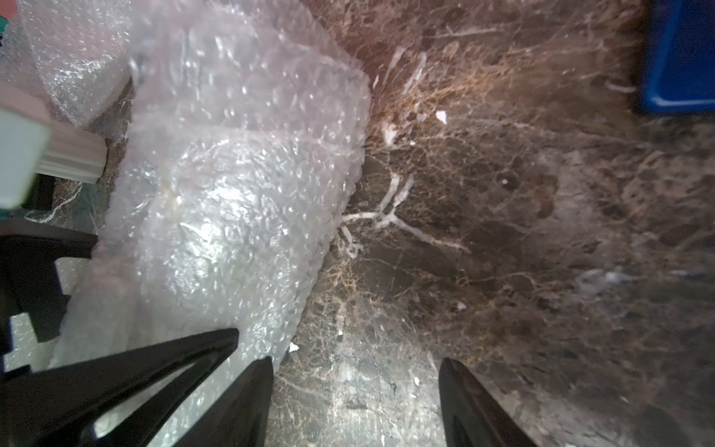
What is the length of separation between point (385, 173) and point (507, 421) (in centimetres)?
11.8

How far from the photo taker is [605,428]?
0.100 metres

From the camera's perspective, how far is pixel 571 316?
0.355 ft

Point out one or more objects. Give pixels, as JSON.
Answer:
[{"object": "blue tape dispenser", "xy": [680, 58]}]

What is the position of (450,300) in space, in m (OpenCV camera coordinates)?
(0.050, 0.034, 0.129)

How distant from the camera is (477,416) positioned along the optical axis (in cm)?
6.6

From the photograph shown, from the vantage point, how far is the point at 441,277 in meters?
0.132

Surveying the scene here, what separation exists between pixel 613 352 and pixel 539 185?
70mm

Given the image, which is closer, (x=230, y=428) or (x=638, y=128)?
(x=230, y=428)

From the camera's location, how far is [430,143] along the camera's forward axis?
0.141 meters

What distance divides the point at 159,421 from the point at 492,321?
0.142m

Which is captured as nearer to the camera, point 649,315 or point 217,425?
point 217,425

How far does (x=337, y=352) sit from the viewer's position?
0.504 feet

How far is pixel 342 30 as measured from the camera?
174 mm

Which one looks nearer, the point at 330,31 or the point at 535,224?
the point at 535,224

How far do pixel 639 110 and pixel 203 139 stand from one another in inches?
7.16

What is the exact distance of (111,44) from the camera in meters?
0.267

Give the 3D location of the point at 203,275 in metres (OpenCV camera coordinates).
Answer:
(-0.075, 0.021, 0.124)
